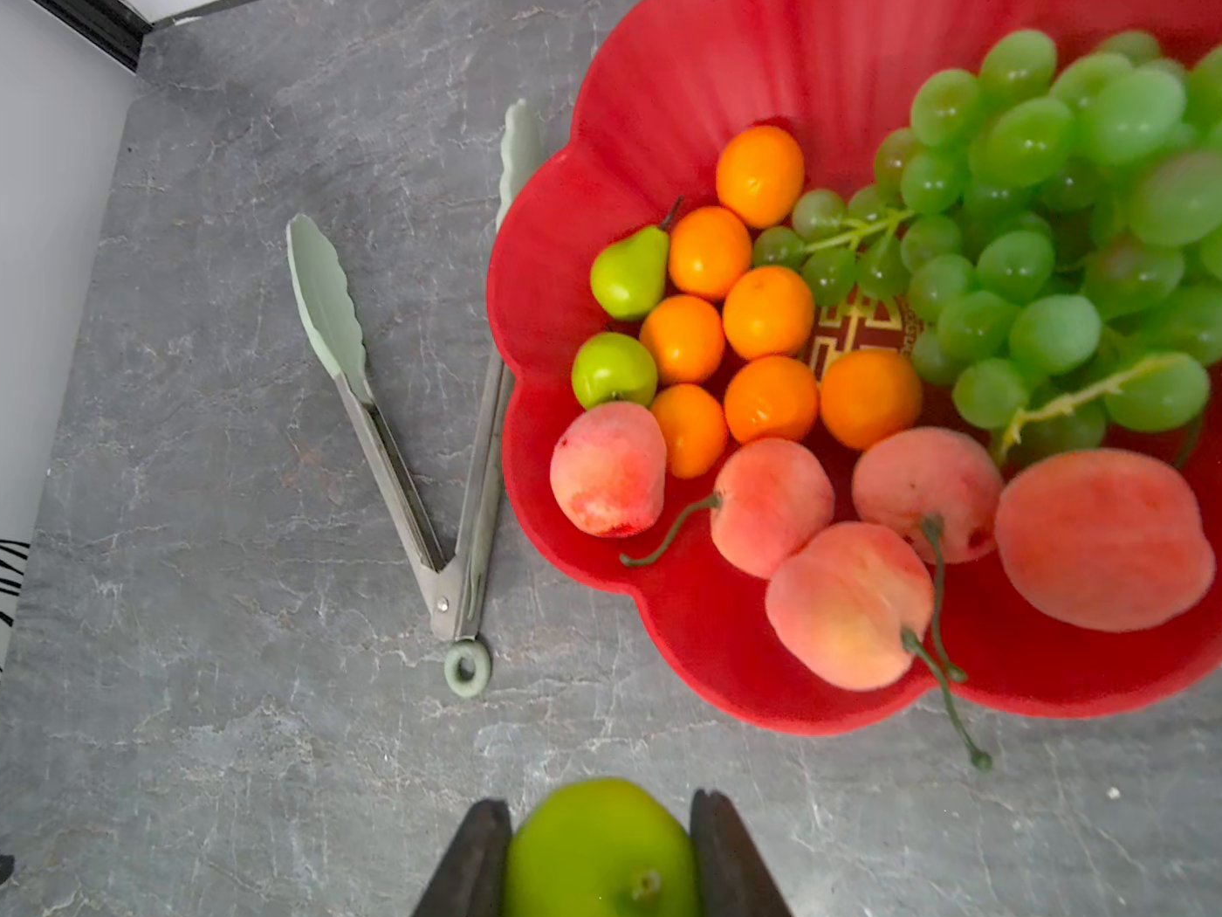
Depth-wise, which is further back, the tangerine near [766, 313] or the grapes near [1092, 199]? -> Out of the tangerine near [766, 313] and the grapes near [1092, 199], the one further from the camera is the tangerine.
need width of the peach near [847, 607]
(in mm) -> The true width of the peach near [847, 607] is 40 mm.
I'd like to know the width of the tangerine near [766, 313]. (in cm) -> The real width of the tangerine near [766, 313] is roughly 3.2 cm.
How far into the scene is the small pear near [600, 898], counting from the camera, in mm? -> From the viewpoint of this photo, the small pear near [600, 898] is 76 mm away.
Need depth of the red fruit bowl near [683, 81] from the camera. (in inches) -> The red fruit bowl near [683, 81] appears at a camera distance of 8.9 in.
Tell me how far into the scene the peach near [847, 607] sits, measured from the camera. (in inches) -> Looking through the camera, the peach near [847, 607] is about 6.0 in away.
